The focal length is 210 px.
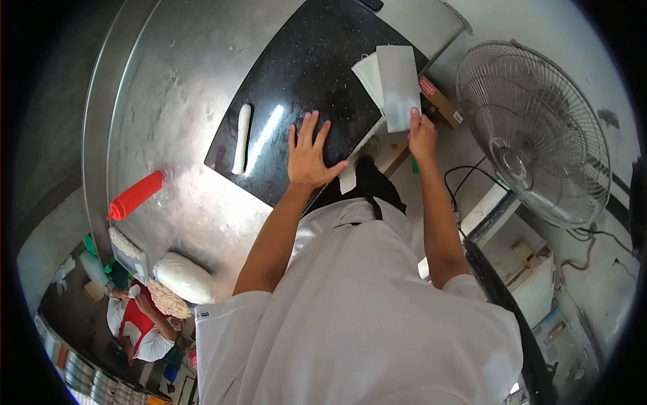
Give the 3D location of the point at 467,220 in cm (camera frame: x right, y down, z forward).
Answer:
(47.5, 4.5, 59.9)

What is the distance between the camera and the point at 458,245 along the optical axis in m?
0.356

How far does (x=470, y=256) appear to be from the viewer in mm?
590

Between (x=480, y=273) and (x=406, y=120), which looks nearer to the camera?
(x=406, y=120)

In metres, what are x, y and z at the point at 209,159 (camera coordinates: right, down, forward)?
(-0.323, -0.129, 0.476)

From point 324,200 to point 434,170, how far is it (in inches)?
34.26

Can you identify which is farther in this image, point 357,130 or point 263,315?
point 357,130

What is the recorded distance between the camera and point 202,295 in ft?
2.064

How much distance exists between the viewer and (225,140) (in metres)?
0.446

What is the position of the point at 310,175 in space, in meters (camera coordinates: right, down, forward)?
(-0.043, -0.072, 0.459)

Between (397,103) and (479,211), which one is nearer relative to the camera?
(397,103)

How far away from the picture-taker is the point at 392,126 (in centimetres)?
43.4

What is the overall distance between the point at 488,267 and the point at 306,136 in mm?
646

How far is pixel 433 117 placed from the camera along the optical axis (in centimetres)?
85.7

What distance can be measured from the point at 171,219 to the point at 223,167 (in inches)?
13.88

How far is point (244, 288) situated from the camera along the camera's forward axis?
0.248 m

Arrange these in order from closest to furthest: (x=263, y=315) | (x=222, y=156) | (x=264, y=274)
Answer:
(x=263, y=315)
(x=264, y=274)
(x=222, y=156)

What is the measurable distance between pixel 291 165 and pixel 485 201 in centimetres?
67.6

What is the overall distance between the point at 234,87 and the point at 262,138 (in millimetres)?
157

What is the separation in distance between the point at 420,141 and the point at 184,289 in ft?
2.936

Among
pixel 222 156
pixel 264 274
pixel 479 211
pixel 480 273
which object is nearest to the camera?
pixel 264 274

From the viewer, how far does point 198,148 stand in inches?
18.63

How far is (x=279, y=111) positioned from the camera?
41.7 centimetres
